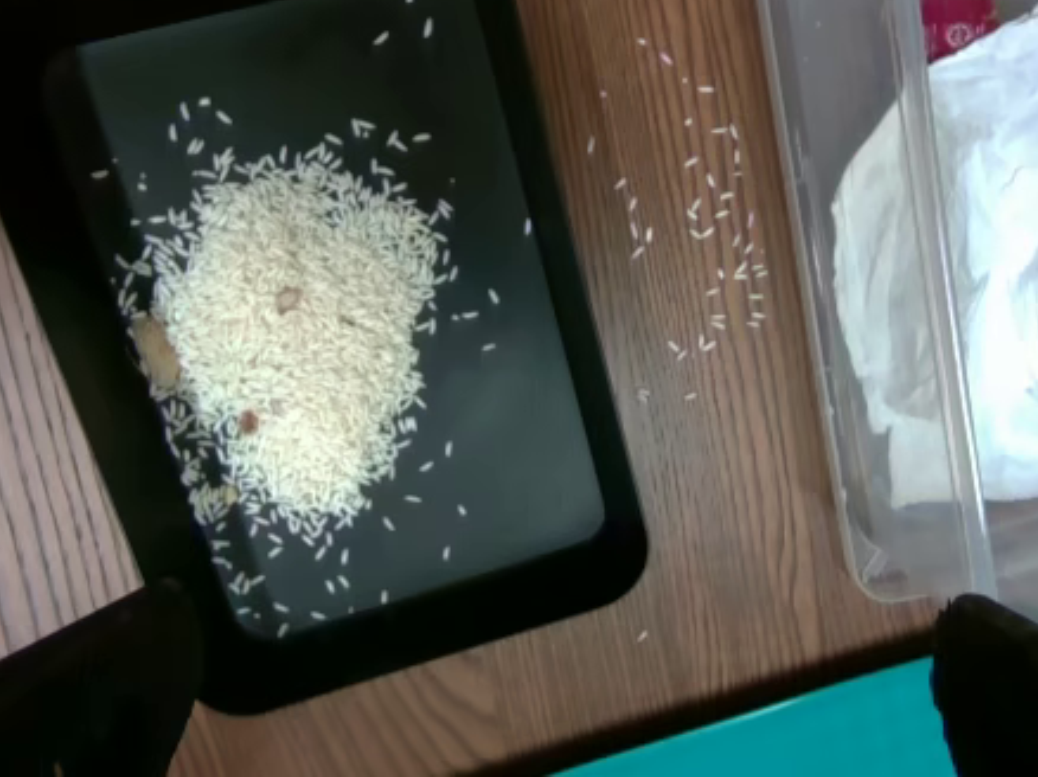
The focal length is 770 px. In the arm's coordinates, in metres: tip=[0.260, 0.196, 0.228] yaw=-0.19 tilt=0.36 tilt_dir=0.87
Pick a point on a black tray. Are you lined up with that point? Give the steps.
Black tray: pixel (240, 20)
Where the gripper would land: (468, 353)
Error right in the image ≈ -0.085 m
Error up in the image ≈ 0.129 m
Image right, in the arm's axes = (cos(yaw), sin(yaw)) = (cos(-0.19), sin(-0.19)) = (0.982, -0.189)
Image up, in the arm's axes = (-sin(yaw), cos(yaw)) = (0.189, 0.982)
Move = error right × image right + error up × image up = -0.085 × (0.982, -0.189) + 0.129 × (0.189, 0.982) = (-0.059, 0.143) m
Goal = tip + move = (0.260, 0.196) + (-0.059, 0.143) = (0.201, 0.339) m
Length of the move = √((-0.059)² + 0.143²) = 0.155 m
Lined up (within 0.02 m)? 0.155 ≥ 0.02, so no
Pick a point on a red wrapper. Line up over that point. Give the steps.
Red wrapper: pixel (960, 20)
Where the gripper would land: (468, 353)
Error right in the image ≈ 0.185 m
Error up in the image ≈ 0.132 m
Image right, in the arm's axes = (cos(yaw), sin(yaw)) = (cos(-0.19), sin(-0.19)) = (0.982, -0.189)
Image up, in the arm's axes = (-sin(yaw), cos(yaw)) = (0.189, 0.982)
Move = error right × image right + error up × image up = 0.185 × (0.982, -0.189) + 0.132 × (0.189, 0.982) = (0.207, 0.095) m
Goal = tip + move = (0.260, 0.196) + (0.207, 0.095) = (0.467, 0.291) m
Length of the move = √(0.207² + 0.095²) = 0.228 m
Lined up before moving (within 0.02 m)? 0.228 ≥ 0.02, so no
